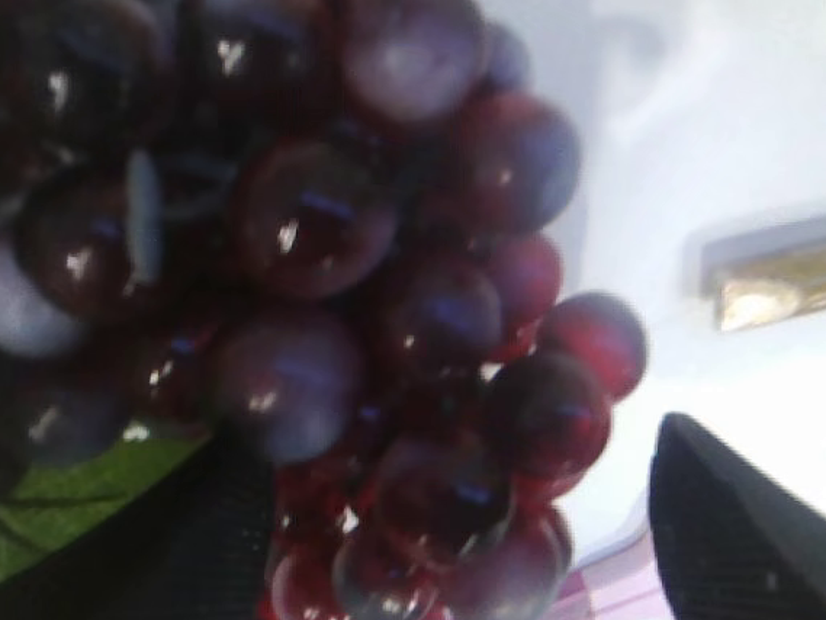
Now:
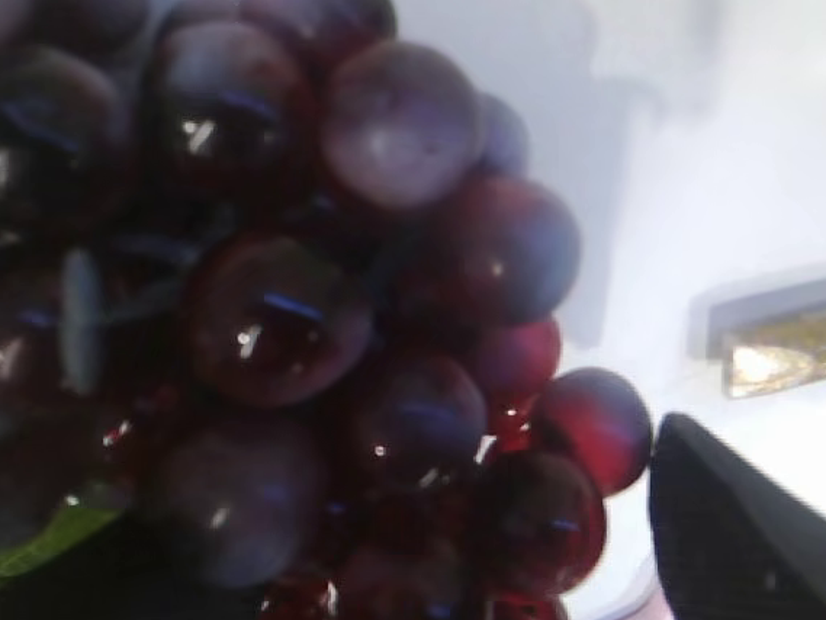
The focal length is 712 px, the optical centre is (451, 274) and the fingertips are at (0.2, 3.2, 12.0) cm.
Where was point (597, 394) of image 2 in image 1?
[599, 307]
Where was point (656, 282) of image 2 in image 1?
[651, 218]
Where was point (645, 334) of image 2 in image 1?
[640, 269]
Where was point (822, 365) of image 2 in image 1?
[809, 298]
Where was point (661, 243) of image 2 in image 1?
[655, 180]
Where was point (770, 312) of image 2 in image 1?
[760, 250]
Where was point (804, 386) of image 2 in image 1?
[794, 320]
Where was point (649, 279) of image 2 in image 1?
[644, 215]
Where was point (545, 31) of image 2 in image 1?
out of view
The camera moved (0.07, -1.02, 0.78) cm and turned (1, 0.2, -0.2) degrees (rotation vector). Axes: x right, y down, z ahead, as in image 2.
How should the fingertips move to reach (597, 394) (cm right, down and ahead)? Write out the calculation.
In image 1: (599, 307)
Lens distortion: small
With the camera's turn undone = (599, 307) rotated by (-1, -0.2, 0.2) degrees = (596, 320)
Shift in y = 320 − 394 = -74 px
Pixels from centre = 320 − 274 = 46 px
Depth = (focal length × move down − pixels from centre × move ahead) / shift = (712 × (-1.02) − 46 × 0.78) / (-74) = (-726.24 − 35.88) / (-74) = -762.12 / (-74) = 10.3 cm
Right of the camera = (x − centre x) × depth / focal length = (597 − 451) × 10.3 / 712 = 2.1 cm
Down from the camera = (y − centre y) × depth / focal length = (394 − 274) × 10.3 / 712 = 1.7 cm
Offset = (right, down, depth) − fingertips = (2.1, 1.7, 10.3) − (0.2, 3.2, 12.0) = (1.9, -1.5, -1.7) cm
Would the fingertips close on that exact spot? no
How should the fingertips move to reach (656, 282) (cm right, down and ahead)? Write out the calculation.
In image 1: (651, 218)
Lens distortion: small
With the camera's turn undone = (651, 218) rotated by (-1, -0.2, 0.2) degrees = (648, 231)
Shift in y = 231 − 282 = -51 px
Pixels from centre = 231 − 274 = -43 px
Depth = (focal length × move down − pixels from centre × move ahead) / shift = (712 × (-1.02) − (-43) × 0.78) / (-51) = (-726.24 − (-33.54)) / (-51) = -692.7 / (-51) = 13.6 cm
Right of the camera = (x − centre x) × depth / focal length = (656 − 451) × 13.6 / 712 = 3.9 cm
Down from the camera = (y − centre y) × depth / focal length = (282 − 274) × 13.6 / 712 = 0.2 cm
Offset = (right, down, depth) − fingertips = (3.9, 0.2, 13.6) − (0.2, 3.2, 12.0) = (3.7, -3.0, 1.6) cm
Would the fingertips close on that exact spot? no
